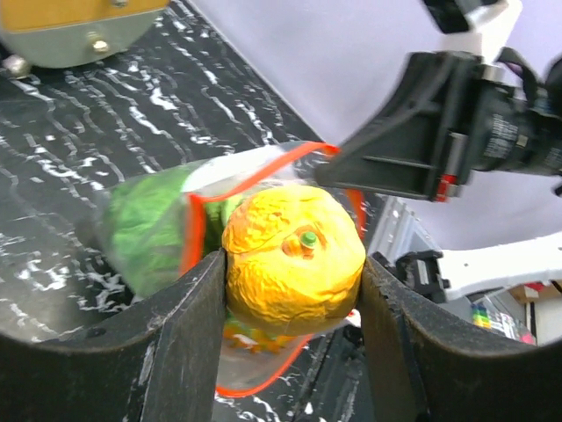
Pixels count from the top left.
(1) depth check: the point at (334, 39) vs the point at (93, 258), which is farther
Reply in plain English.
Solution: Between the point at (334, 39) and the point at (93, 258), the greater distance from the camera belongs to the point at (334, 39).
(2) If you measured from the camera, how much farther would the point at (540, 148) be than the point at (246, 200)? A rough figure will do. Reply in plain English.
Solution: Compared with the point at (246, 200), the point at (540, 148) is farther from the lens by 127 mm.
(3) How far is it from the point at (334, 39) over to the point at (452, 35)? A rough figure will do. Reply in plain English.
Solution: In the real scene, the point at (334, 39) and the point at (452, 35) are separated by 475 mm, point to point.
